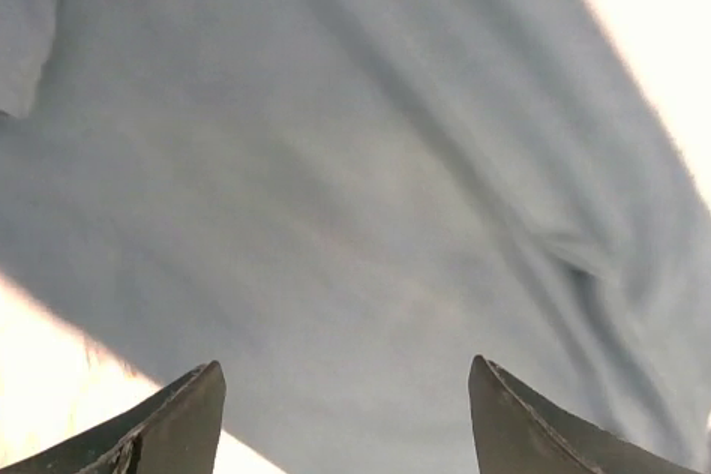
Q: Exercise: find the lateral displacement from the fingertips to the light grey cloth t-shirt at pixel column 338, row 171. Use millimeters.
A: 2 mm to the left
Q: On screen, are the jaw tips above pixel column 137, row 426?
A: yes
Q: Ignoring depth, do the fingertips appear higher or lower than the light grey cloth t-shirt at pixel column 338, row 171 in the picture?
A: lower
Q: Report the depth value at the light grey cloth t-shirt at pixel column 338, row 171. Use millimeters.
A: 214 mm
